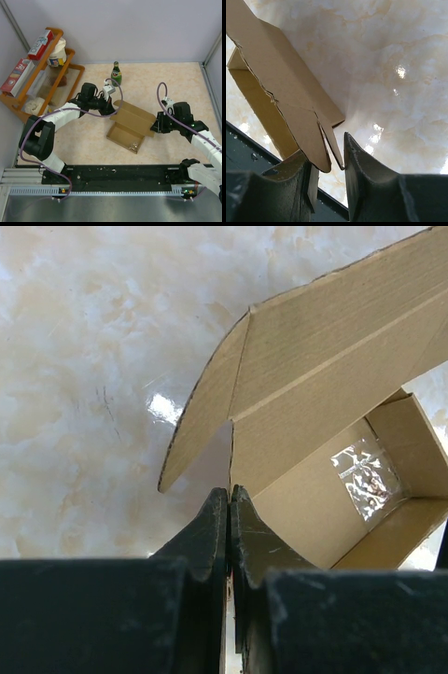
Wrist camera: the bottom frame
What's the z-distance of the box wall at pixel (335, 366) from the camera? It's about 159 mm away.
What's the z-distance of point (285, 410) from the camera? It's about 157 mm away.
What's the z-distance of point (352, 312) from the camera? It's about 137 mm away.
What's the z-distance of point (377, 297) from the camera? It's about 141 mm away.
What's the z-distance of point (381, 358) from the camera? It's about 185 mm away.
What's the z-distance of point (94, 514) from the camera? It's about 228 mm away.
